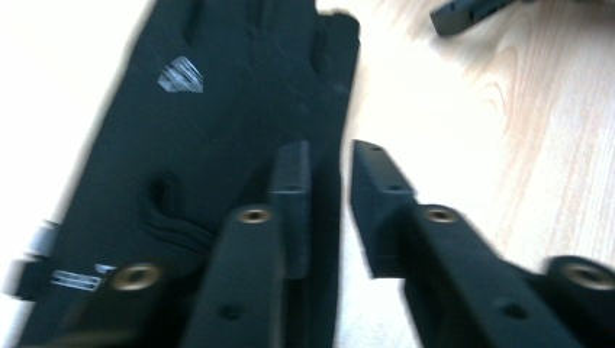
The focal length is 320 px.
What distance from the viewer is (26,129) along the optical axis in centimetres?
13.5

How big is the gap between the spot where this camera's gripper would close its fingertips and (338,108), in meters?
0.050

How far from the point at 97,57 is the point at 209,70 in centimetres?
5.9

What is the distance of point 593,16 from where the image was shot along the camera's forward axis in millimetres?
233

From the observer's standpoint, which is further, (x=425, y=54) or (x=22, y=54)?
(x=425, y=54)

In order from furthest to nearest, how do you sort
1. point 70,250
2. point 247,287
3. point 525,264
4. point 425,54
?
1. point 425,54
2. point 525,264
3. point 70,250
4. point 247,287

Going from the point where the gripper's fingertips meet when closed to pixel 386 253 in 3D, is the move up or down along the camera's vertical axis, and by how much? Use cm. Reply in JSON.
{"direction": "down", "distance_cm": 2.0}

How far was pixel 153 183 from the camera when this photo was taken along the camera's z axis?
0.121 meters

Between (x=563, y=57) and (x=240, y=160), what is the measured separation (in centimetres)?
22.6

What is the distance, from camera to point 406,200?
3.23 inches

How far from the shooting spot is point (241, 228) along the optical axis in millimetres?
71

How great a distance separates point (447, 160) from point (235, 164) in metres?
0.107

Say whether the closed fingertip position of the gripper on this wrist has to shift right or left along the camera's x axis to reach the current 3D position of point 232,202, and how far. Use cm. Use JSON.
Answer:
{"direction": "left", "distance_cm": 4.0}

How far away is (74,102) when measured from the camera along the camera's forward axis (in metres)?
0.143

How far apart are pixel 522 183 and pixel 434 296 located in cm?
13.6

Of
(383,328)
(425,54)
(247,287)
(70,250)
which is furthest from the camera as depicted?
(425,54)

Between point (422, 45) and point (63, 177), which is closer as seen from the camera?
point (63, 177)

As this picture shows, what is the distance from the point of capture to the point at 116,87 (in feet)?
0.457

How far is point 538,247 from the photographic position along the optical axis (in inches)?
5.96

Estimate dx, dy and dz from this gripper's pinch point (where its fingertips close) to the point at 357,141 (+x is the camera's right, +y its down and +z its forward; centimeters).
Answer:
(0.8, -1.4, 0.1)

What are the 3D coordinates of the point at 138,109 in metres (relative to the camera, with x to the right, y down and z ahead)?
(-0.073, -0.028, 0.134)

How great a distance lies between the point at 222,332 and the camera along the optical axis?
0.045 meters

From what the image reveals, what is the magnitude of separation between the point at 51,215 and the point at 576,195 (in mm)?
247

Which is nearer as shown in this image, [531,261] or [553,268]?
[553,268]

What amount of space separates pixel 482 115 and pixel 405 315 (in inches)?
4.72

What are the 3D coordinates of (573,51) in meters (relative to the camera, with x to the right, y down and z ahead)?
(0.181, -0.084, 0.213)

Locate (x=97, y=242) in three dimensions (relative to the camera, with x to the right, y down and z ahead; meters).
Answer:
(-0.073, 0.024, 0.108)
